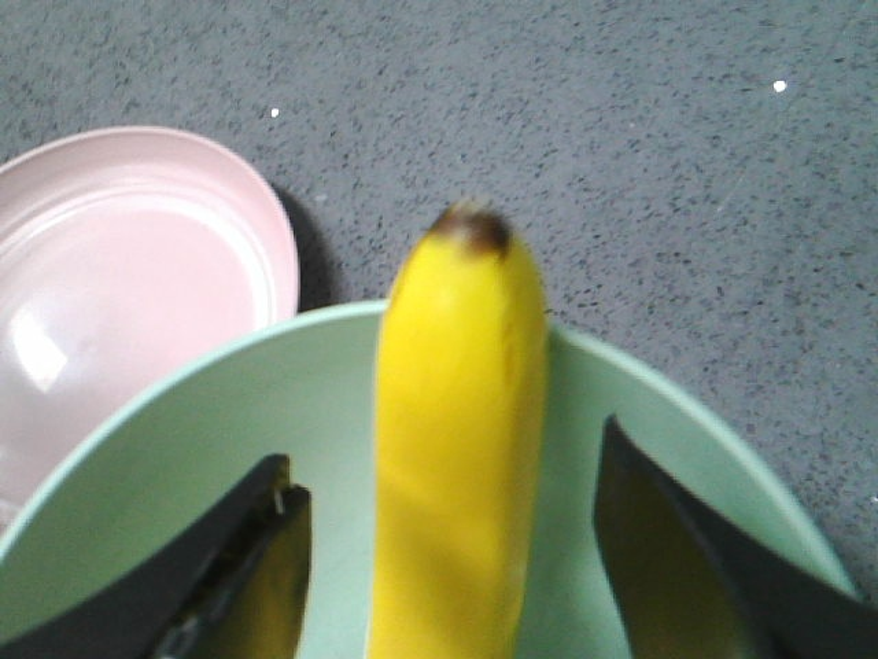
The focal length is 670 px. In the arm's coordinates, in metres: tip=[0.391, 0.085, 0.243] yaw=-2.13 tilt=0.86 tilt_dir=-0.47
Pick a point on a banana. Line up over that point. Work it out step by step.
Banana: pixel (460, 413)
Spot straight below the gripper: (471, 541)
Error right in the picture ≈ 0.001 m
Error up in the picture ≈ 0.021 m
Picture right, in the arm's axes = (cos(yaw), sin(yaw)) = (cos(-2.13), sin(-2.13)) = (-0.531, -0.848)
Picture up, in the arm's axes = (-sin(yaw), cos(yaw)) = (0.848, -0.531)
Move = error right × picture right + error up × picture up = 0.001 × (-0.531, -0.848) + 0.021 × (0.848, -0.531) = (0.017, -0.012) m
Goal = tip + move = (0.391, 0.085) + (0.017, -0.012) = (0.408, 0.073) m
Length of the move = √(0.017² + (-0.012)²) = 0.021 m
Lined up before the move (within 0.02 m)? 0.021 ≥ 0.02, so no
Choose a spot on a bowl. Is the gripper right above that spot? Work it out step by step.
Bowl: pixel (166, 455)
Spot straight below the gripper: (471, 541)
Error right in the picture ≈ -0.084 m
Error up in the picture ≈ 0.029 m
Picture right, in the arm's axes = (cos(yaw), sin(yaw)) = (cos(-2.13), sin(-2.13)) = (-0.531, -0.848)
Picture up, in the arm's axes = (-sin(yaw), cos(yaw)) = (0.848, -0.531)
Move = error right × picture right + error up × picture up = -0.084 × (-0.531, -0.848) + 0.029 × (0.848, -0.531) = (0.069, 0.056) m
Goal = tip + move = (0.391, 0.085) + (0.069, 0.056) = (0.460, 0.141) m
Length of the move = √(0.069² + 0.056²) = 0.089 m
Lined up (within 0.02 m)? 0.089 ≥ 0.02, so no
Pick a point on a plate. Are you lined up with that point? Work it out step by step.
Plate: pixel (125, 262)
Spot straight below the gripper: (471, 541)
Error right in the picture ≈ -0.160 m
Error up in the picture ≈ 0.145 m
Picture right, in the arm's axes = (cos(yaw), sin(yaw)) = (cos(-2.13), sin(-2.13)) = (-0.531, -0.848)
Picture up, in the arm's axes = (-sin(yaw), cos(yaw)) = (0.848, -0.531)
Move = error right × picture right + error up × picture up = -0.160 × (-0.531, -0.848) + 0.145 × (0.848, -0.531) = (0.208, 0.059) m
Goal = tip + move = (0.391, 0.085) + (0.208, 0.059) = (0.599, 0.144) m
Length of the move = √(0.208² + 0.059²) = 0.216 m
Lined up (within 0.02 m)? 0.216 ≥ 0.02, so no
